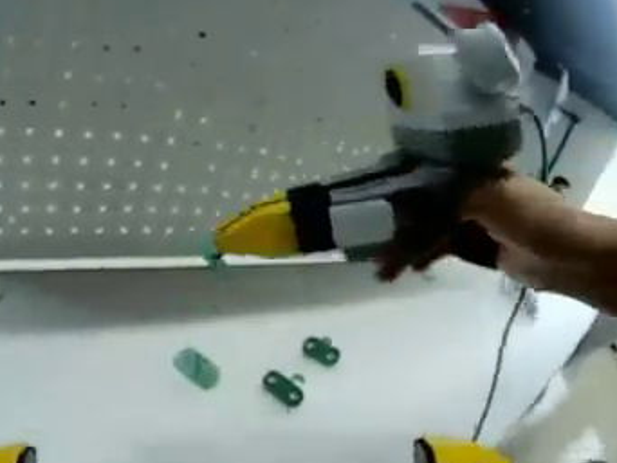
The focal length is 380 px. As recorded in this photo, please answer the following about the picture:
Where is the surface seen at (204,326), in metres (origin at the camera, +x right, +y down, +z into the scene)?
(-0.104, 0.097, 0.369)

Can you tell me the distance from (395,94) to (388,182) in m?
0.055

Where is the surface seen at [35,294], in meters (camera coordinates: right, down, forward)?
(-0.258, 0.057, 0.294)

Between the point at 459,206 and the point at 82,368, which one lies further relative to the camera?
the point at 82,368

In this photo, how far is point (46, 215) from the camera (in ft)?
0.967

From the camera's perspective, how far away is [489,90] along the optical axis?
6.89 inches

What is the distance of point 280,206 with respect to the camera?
196mm

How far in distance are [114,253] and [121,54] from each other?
0.688 feet

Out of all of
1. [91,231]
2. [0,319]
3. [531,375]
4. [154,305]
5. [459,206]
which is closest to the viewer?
[459,206]

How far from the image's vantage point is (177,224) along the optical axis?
39.3 cm

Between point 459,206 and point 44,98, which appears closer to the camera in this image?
point 459,206

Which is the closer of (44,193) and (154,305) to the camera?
(44,193)

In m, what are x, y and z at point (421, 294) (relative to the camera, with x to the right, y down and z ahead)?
(0.200, 0.104, 0.644)

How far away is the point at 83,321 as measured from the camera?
0.988 ft

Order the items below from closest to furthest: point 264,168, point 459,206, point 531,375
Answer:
point 459,206 → point 264,168 → point 531,375

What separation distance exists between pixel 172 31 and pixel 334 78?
18.0 cm

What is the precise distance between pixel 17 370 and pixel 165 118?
0.254 meters

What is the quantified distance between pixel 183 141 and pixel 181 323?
179 millimetres

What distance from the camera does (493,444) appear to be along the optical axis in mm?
410

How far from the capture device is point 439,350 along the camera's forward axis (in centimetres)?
52.9

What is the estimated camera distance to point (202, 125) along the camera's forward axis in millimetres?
339

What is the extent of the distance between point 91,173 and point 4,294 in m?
0.146

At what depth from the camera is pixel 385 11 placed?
365 millimetres
